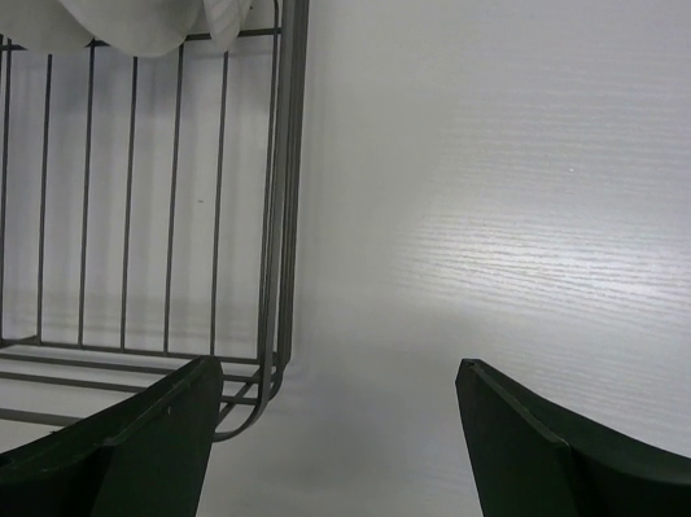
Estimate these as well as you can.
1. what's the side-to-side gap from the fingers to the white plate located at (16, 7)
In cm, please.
14.8 to the left
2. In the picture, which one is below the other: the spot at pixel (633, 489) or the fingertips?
the spot at pixel (633, 489)
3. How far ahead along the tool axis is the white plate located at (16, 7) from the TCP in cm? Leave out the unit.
17.4
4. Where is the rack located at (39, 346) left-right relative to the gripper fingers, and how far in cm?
20.0 to the left
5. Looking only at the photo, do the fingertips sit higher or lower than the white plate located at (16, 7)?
lower
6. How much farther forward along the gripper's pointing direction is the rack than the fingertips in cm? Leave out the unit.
11.7
